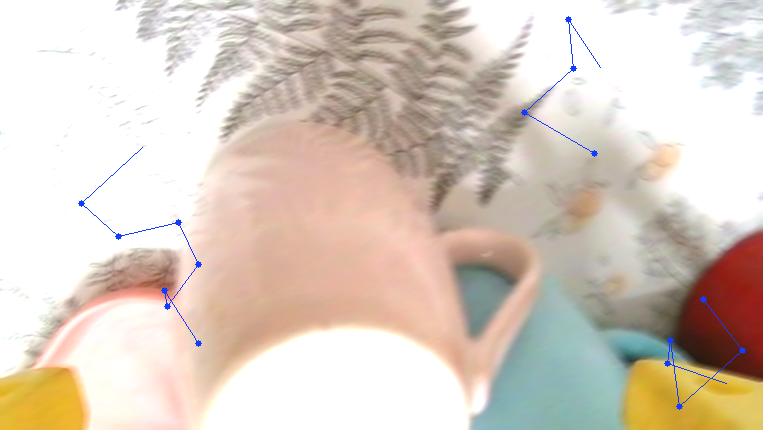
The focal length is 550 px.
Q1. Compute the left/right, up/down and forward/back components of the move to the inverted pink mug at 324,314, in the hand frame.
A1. Left 0.2in / up 0.3in / forward 0.4in

